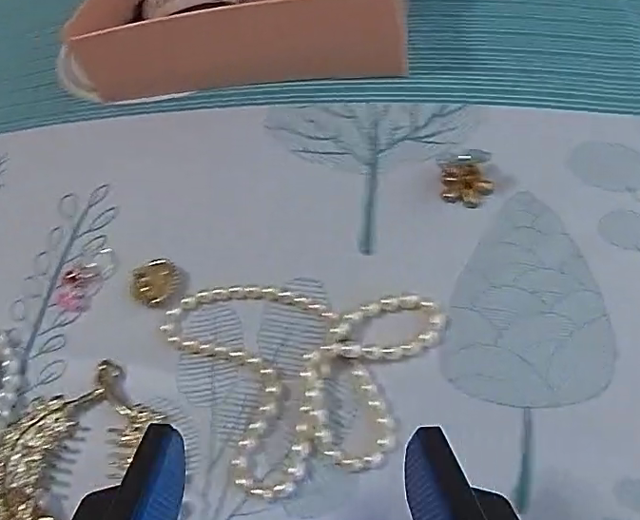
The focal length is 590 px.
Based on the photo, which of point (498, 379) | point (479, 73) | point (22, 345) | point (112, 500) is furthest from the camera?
point (479, 73)

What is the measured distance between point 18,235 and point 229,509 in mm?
171

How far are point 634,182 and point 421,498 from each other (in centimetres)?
19.1

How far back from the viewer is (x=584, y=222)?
22.1 cm

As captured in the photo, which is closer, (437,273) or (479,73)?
(437,273)

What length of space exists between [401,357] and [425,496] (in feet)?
0.329

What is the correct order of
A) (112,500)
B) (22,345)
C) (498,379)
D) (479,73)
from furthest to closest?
(479,73) → (22,345) → (498,379) → (112,500)

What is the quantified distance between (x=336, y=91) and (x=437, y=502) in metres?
0.234

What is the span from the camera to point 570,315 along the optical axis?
0.653ft

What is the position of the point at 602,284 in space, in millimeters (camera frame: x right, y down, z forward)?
(108, 8, 204)

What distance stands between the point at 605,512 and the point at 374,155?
6.75 inches

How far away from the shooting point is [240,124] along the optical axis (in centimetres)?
27.7

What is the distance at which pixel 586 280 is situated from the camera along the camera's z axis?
20.6 centimetres

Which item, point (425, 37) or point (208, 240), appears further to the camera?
point (425, 37)

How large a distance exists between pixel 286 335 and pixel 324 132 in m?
0.105

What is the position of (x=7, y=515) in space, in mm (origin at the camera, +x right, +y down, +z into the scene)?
(-116, 94, 180)

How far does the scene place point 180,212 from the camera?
0.247m

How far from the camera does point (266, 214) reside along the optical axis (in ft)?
0.787

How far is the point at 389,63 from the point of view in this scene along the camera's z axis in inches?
11.23

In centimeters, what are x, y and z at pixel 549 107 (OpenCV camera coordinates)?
(11.1, -7.5, 26.2)

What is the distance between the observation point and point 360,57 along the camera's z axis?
28.5 cm

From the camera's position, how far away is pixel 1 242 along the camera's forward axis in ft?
0.845

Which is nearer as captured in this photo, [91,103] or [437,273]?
[437,273]
